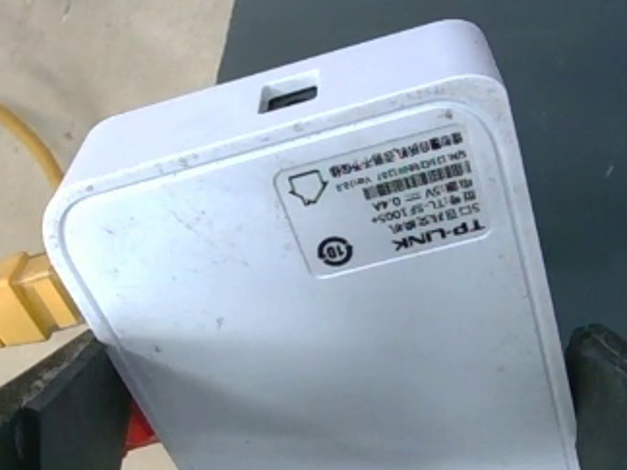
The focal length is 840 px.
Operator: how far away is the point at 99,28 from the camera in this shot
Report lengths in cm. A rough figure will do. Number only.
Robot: 30
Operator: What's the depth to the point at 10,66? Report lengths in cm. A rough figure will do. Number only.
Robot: 32
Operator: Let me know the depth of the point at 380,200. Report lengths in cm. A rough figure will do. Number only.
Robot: 12
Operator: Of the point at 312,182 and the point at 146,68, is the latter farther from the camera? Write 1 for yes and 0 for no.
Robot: 1
